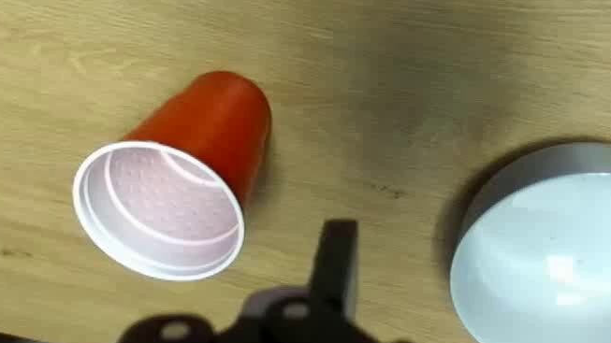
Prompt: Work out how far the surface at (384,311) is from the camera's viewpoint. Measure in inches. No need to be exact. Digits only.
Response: 23

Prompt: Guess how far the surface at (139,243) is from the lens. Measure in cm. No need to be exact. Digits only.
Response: 44

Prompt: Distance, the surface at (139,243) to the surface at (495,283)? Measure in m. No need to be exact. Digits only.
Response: 0.25

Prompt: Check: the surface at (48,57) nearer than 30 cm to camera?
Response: Nope

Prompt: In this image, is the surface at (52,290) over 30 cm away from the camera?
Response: Yep

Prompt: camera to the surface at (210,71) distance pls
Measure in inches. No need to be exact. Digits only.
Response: 19

